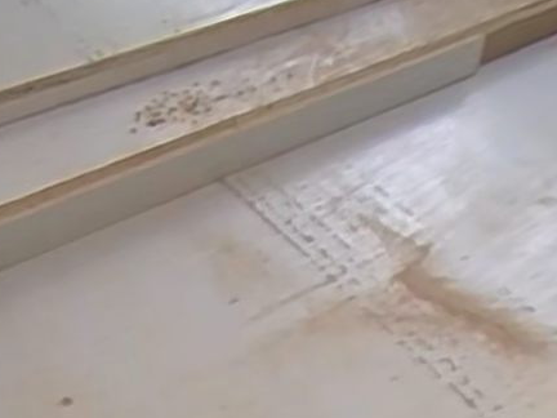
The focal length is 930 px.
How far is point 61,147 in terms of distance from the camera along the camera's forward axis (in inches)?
31.40

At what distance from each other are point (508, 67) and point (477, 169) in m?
0.188

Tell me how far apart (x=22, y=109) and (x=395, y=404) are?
1.332 feet

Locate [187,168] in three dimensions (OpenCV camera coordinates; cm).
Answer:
(-7.6, -3.4, 77.1)

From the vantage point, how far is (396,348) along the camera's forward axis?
685 millimetres

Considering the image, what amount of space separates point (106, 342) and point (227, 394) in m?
0.094

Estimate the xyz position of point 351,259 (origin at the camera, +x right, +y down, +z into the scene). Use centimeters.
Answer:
(5.8, 4.1, 75.0)

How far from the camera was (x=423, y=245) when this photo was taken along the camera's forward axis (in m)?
0.775

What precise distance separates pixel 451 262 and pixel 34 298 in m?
0.334

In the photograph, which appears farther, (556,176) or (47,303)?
(556,176)

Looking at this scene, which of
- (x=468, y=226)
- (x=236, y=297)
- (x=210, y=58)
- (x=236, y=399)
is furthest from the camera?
(x=210, y=58)

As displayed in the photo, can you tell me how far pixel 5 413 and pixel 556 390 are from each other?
382mm

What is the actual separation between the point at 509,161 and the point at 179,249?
1.114 ft

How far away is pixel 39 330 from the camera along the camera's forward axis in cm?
64.8

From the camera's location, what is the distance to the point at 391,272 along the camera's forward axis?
0.742m

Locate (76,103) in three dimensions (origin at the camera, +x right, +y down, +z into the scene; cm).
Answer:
(-18.2, -9.5, 83.1)

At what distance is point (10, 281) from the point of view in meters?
0.679

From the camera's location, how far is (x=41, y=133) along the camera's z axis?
2.625 ft

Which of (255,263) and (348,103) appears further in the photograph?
(348,103)

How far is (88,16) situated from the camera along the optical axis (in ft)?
3.291

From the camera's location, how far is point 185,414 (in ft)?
2.041

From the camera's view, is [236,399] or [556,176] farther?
[556,176]

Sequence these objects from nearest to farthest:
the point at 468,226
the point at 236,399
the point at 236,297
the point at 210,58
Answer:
the point at 236,399 → the point at 236,297 → the point at 468,226 → the point at 210,58
